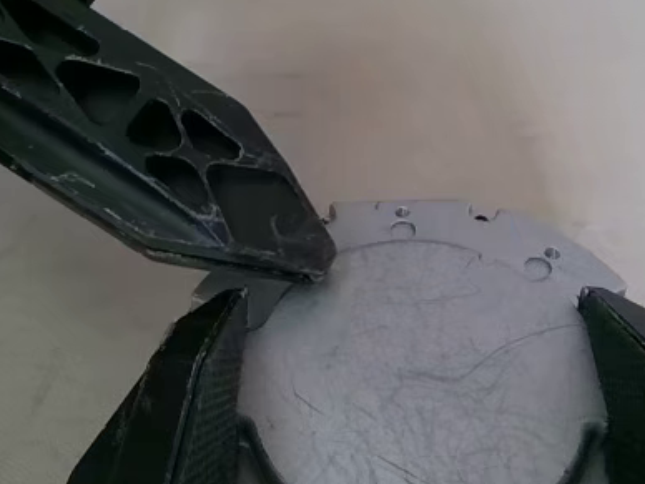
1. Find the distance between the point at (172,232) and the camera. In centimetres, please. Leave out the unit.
8.8
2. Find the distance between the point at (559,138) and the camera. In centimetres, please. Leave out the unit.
16.0
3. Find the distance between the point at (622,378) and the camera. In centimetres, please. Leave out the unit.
8.7
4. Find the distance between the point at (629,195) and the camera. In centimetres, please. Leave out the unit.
14.7
